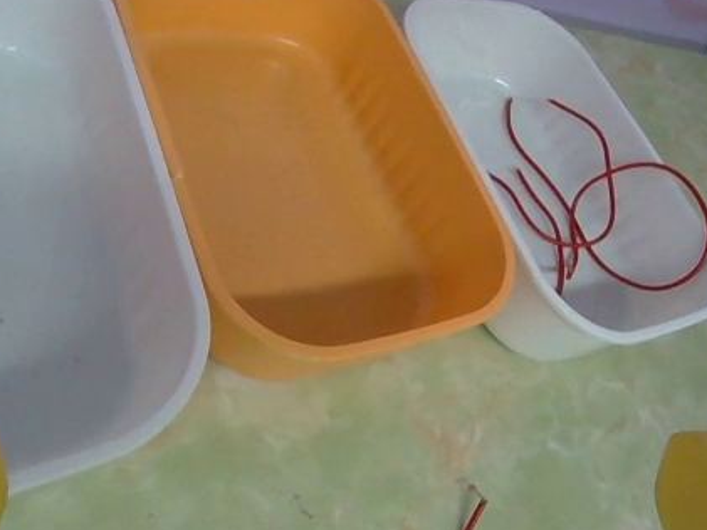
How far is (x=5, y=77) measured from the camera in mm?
320

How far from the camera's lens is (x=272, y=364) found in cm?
27.6

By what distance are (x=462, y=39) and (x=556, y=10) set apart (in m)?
0.25

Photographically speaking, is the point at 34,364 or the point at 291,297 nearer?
the point at 34,364

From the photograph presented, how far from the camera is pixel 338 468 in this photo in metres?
0.31

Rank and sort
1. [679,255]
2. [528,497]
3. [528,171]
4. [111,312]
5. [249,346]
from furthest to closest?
[528,171], [679,255], [528,497], [111,312], [249,346]

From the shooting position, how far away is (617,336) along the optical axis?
13.27 inches

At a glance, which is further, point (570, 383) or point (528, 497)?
point (570, 383)

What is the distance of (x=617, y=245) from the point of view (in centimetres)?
46.1

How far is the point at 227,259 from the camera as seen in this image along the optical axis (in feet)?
1.09

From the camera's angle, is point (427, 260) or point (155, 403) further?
point (427, 260)

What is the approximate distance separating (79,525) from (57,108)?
0.20 m

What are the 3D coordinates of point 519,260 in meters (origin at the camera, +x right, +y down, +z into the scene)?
(0.084, -0.003, 0.338)

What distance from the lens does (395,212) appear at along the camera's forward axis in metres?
0.39

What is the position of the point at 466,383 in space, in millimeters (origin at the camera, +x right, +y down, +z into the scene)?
(61, 64, 366)

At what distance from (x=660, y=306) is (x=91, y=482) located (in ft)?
1.12

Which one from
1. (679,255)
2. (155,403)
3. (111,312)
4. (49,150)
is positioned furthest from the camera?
(679,255)

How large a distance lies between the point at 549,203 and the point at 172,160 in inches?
11.45

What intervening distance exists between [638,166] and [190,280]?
0.33m

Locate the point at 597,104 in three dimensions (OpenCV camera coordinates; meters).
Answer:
(0.171, -0.113, 0.463)

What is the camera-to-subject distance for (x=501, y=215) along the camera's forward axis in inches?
13.42

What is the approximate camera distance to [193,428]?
11.36 inches

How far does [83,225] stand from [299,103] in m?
0.16
